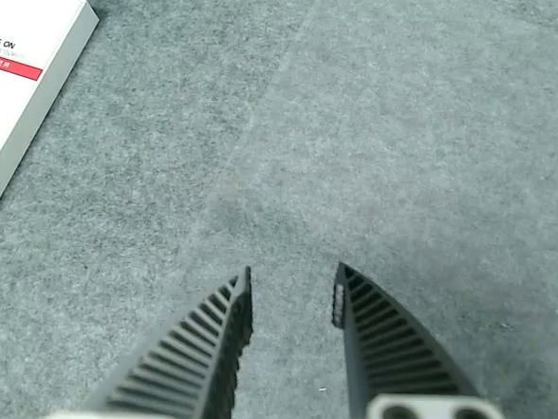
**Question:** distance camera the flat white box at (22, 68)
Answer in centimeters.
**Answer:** about 30.5 cm

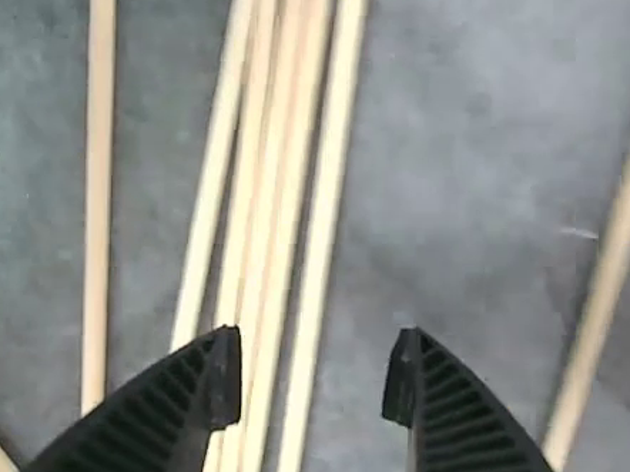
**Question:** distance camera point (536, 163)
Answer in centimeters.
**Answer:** about 17.3 cm

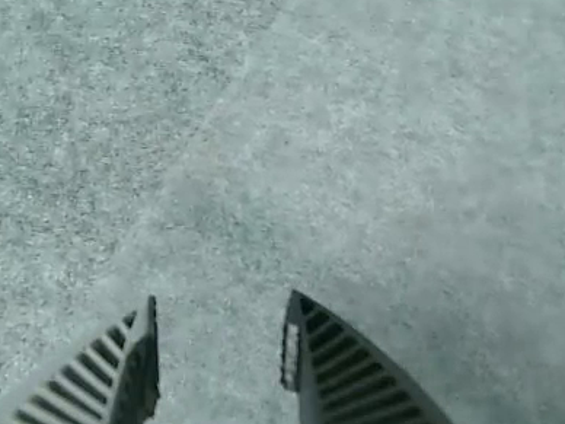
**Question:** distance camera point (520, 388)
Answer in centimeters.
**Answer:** about 27.1 cm

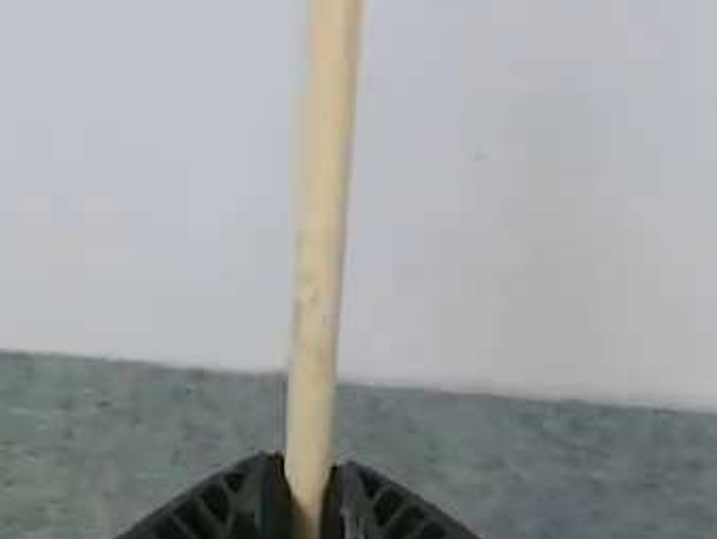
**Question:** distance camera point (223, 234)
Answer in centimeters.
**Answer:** about 44.4 cm

